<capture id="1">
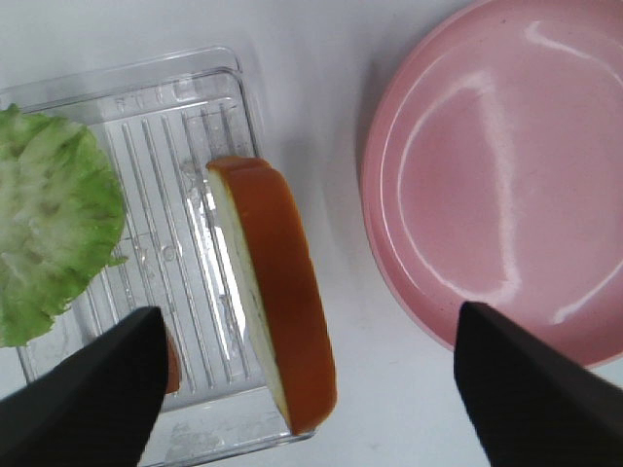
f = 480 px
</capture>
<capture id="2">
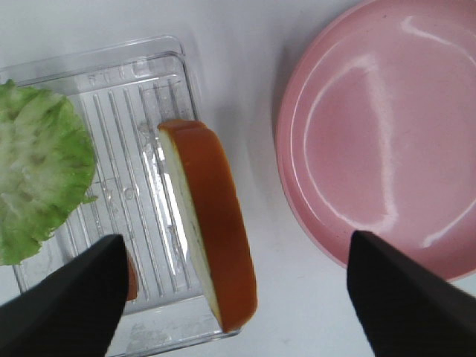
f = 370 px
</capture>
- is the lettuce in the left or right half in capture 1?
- left
